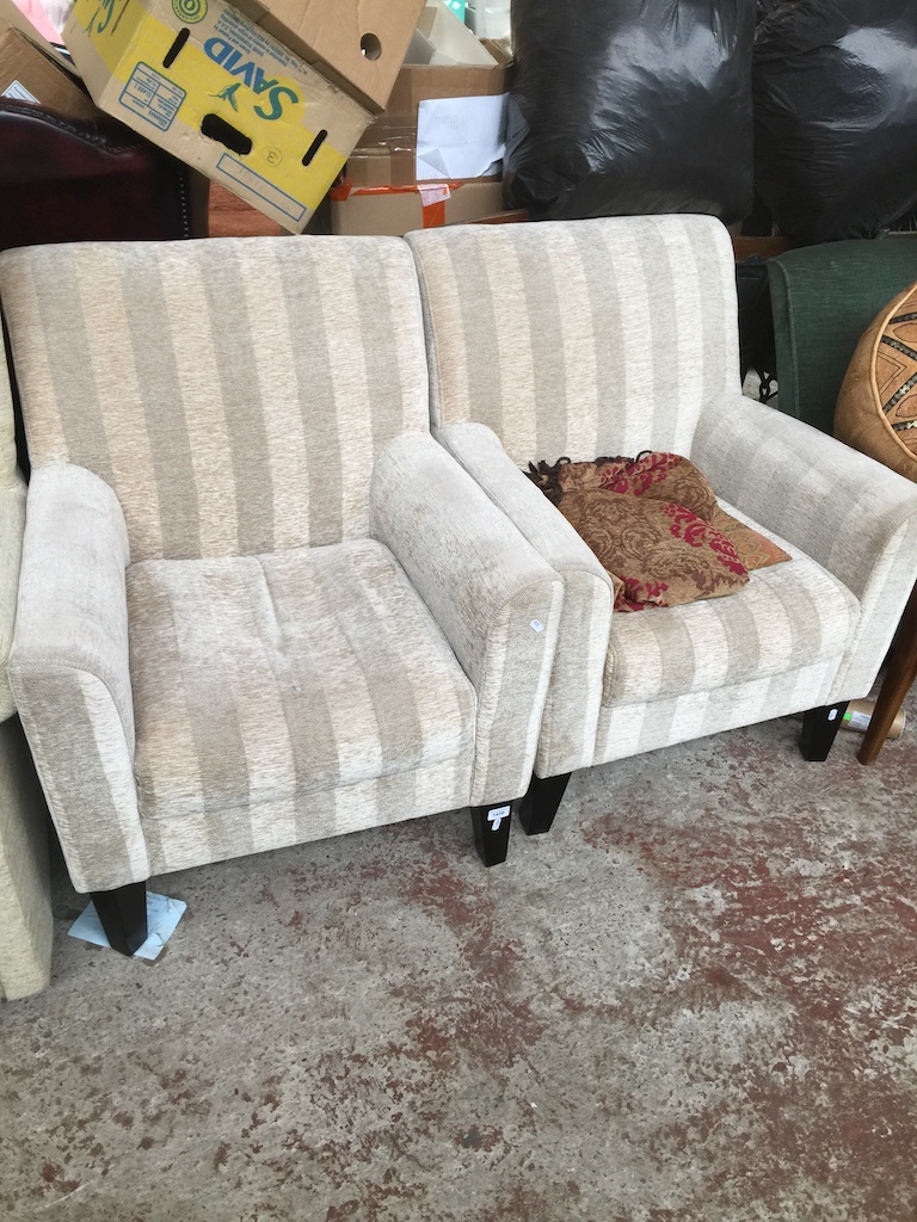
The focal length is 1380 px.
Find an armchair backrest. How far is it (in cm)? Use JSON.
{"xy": [580, 329], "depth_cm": 257.3}
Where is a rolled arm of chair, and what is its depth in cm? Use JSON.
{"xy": [80, 673], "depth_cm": 184.5}
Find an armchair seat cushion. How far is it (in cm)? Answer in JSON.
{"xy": [287, 679], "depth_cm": 209.1}
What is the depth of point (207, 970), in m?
2.135
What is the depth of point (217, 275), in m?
2.307
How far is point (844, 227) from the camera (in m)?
3.059
